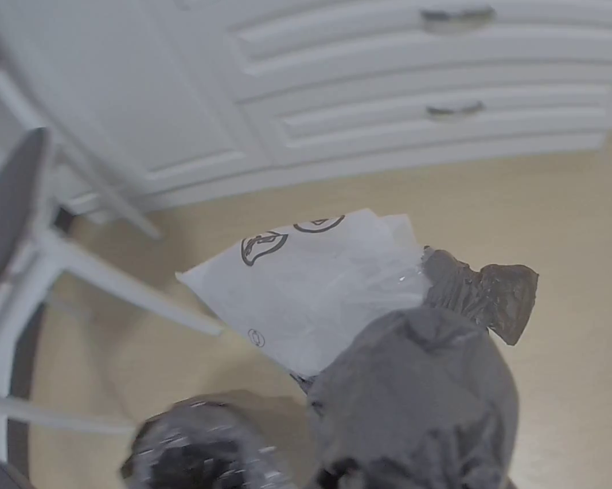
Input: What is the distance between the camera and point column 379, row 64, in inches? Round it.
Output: 17 in.
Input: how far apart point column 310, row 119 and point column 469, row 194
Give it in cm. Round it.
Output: 37 cm.
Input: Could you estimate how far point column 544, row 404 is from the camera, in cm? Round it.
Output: 34 cm.
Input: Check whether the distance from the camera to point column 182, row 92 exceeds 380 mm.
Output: Yep.
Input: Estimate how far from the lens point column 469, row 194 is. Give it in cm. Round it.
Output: 56 cm.
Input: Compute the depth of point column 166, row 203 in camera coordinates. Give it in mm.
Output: 886 mm.
